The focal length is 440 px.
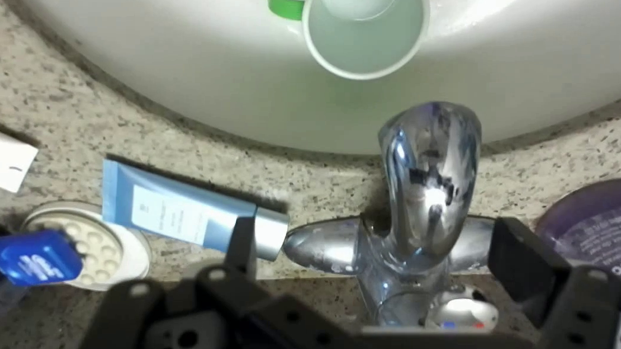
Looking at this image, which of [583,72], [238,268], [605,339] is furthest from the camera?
[583,72]

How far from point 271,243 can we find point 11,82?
17.3 centimetres

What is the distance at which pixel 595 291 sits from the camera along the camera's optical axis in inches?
4.30

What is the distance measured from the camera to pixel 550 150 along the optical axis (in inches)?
10.20

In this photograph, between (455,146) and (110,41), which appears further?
(110,41)

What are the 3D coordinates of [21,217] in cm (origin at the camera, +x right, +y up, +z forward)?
(-20.2, -3.0, 29.5)

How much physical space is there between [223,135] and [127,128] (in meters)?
0.06

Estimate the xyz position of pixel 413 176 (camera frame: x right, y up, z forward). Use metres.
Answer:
(0.042, -0.001, 0.183)

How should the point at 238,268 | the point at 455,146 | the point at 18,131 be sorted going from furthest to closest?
the point at 18,131 → the point at 455,146 → the point at 238,268

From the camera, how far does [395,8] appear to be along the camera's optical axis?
28.6 cm

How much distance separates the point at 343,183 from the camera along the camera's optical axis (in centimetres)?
27.5

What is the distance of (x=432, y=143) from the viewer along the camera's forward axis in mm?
179

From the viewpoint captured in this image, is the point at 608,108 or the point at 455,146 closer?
the point at 455,146

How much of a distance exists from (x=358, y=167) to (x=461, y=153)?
97 mm

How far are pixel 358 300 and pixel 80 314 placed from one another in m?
0.21

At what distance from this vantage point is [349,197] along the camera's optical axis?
0.926 feet

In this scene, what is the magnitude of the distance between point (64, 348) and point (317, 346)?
0.29m

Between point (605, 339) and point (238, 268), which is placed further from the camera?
point (238, 268)

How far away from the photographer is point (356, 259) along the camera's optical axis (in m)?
0.29

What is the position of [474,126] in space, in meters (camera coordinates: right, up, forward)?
(0.067, 0.020, 0.182)

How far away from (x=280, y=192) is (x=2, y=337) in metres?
0.24

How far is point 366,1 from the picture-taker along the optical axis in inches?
11.44

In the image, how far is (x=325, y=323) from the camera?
0.292ft
